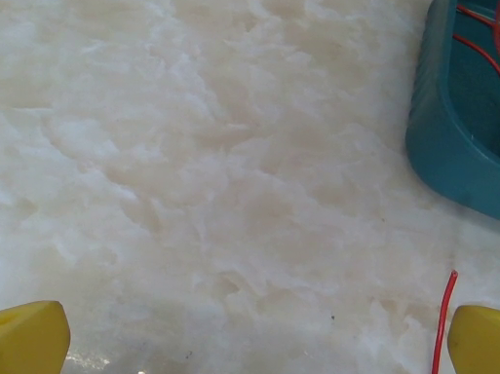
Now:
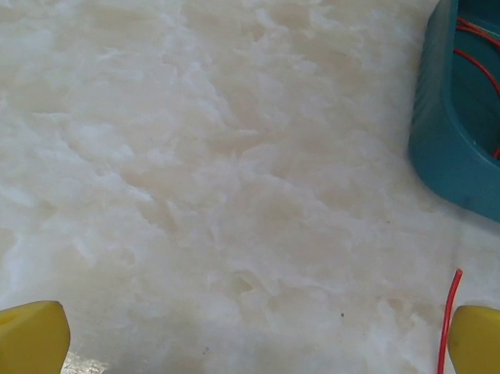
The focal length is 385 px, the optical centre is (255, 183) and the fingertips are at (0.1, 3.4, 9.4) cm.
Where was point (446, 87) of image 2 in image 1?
[444, 78]
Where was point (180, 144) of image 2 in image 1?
[166, 140]
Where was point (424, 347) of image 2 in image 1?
[418, 350]
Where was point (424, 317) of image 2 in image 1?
[419, 320]
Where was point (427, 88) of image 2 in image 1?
[425, 79]
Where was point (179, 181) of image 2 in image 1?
[165, 178]
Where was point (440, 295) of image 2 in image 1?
[436, 296]
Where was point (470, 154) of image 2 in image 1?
[467, 149]
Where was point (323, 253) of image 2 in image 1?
[313, 253]
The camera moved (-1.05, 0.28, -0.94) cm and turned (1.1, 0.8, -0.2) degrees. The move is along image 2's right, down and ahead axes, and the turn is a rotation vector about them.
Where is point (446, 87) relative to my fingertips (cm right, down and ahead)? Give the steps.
In image 1: (444, 78)
Lens distortion: small
Without the rotation = (444, 78) rotated by (-1.1, -0.8, 0.2) degrees = (437, 87)
Disparity in x = 437 - 446 = -9 px, too small to triangulate
Depth: about 23.7 cm
Right of the camera: about 11.9 cm
Down from the camera: about -6.0 cm
Offset = (right, down, depth) - fingertips = (11.9, -6.0, 23.7) - (0.1, 3.4, 9.4) = (11.8, -9.4, 14.3) cm
Would the fingertips close on that exact spot? no
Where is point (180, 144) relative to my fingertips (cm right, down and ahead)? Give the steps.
In image 1: (166, 140)
Lens distortion: small
Without the rotation = (166, 140) rotated by (-1.1, -0.8, 0.2) degrees = (161, 147)
Disparity in x = 161 - 180 = -19 px
Pixels from centre = 161 - 255 = -94 px
Depth = (focal length * move right - pixels from centre * move ahead) / disparity = (385 * (-1.05) - (-94) * (-0.94)) / (-19) = (-404.25 - 88.36) / (-19) = -492.61 / (-19) = 25.9 cm
Right of the camera = (x - centre x) * depth / focal length = (180 - 255) * 25.9 / 385 = -5.0 cm
Down from the camera = (y - centre y) * depth / focal length = (144 - 183) * 25.9 / 385 = -2.6 cm
Offset = (right, down, depth) - fingertips = (-5.0, -2.6, 25.9) - (0.1, 3.4, 9.4) = (-5.1, -6.0, 16.5) cm
Would the fingertips close on that exact spot? no
